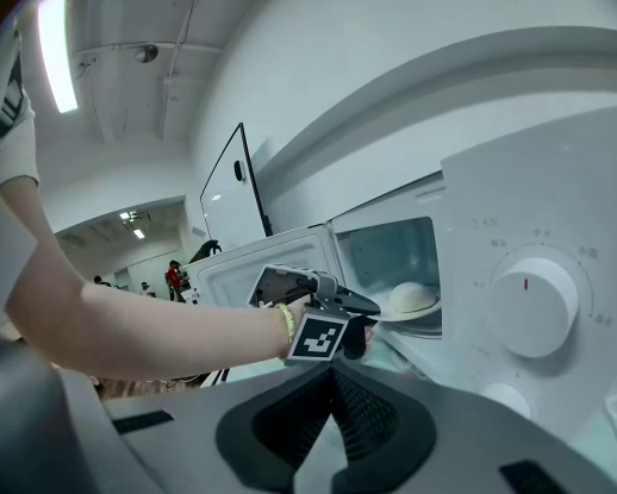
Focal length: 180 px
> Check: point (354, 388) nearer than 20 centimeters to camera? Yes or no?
yes
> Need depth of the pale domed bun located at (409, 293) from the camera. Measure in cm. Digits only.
27.3
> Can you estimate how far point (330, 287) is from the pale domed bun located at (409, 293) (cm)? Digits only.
15.9
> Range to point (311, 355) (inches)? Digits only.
6.2
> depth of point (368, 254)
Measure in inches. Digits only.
17.1
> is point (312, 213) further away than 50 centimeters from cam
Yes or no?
yes
